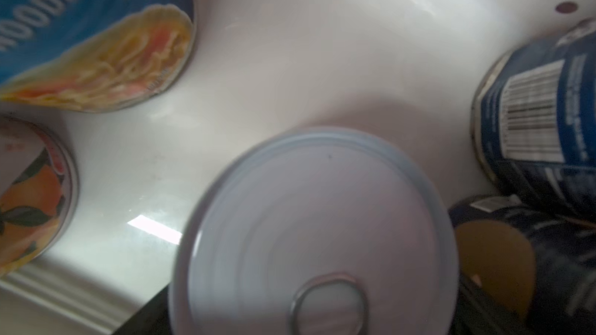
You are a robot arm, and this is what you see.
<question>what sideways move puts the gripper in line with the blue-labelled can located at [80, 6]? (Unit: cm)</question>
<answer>Maybe 5.6 cm to the left.</answer>
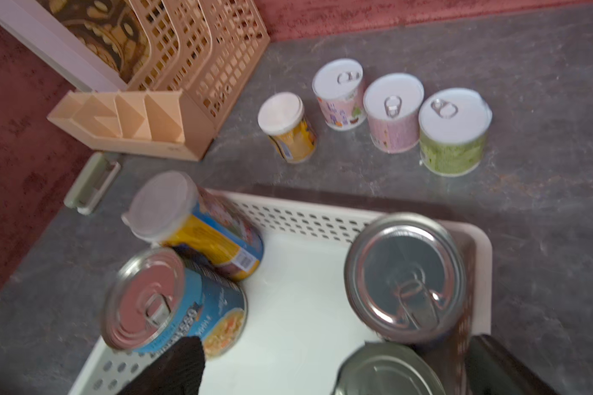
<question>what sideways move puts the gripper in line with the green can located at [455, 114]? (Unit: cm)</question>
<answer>Maybe 13.9 cm to the right.</answer>
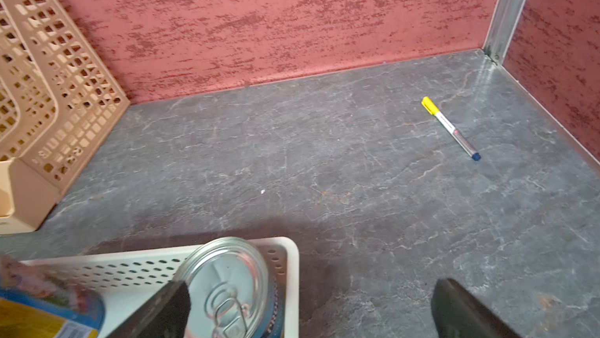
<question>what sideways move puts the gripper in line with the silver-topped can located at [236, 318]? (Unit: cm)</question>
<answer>Maybe 5.2 cm to the left.</answer>
